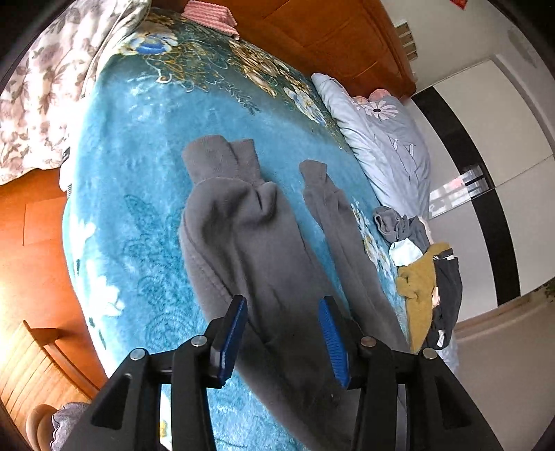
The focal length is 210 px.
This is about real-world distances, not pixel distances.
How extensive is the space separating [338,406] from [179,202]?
28.0 centimetres

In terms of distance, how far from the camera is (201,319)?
153 millimetres

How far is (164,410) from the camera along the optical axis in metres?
0.098

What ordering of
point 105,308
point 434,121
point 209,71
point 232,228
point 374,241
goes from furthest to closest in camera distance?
point 434,121, point 374,241, point 209,71, point 232,228, point 105,308

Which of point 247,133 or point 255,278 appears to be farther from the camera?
point 247,133

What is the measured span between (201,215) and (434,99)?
214.9cm

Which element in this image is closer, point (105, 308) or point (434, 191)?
point (105, 308)

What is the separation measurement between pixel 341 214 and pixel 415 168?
2.778ft

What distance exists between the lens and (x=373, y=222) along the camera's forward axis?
550 mm

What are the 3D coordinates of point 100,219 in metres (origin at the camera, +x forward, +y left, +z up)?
(0.121, 0.139, 0.019)

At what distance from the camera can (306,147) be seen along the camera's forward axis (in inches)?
16.73

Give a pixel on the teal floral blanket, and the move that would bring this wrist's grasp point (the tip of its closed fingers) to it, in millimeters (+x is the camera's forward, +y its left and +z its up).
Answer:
(138, 215), offset (14, 115, 58)

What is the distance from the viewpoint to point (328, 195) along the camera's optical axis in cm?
33.3

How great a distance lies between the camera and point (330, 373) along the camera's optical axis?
20.1 centimetres

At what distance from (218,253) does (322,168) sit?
255mm

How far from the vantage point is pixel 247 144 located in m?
0.196

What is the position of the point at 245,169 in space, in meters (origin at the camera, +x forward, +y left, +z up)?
(0.188, 0.033, 0.070)

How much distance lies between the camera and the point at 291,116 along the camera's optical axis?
45.2 cm

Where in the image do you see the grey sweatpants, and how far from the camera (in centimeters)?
(250, 250), 18.4 centimeters
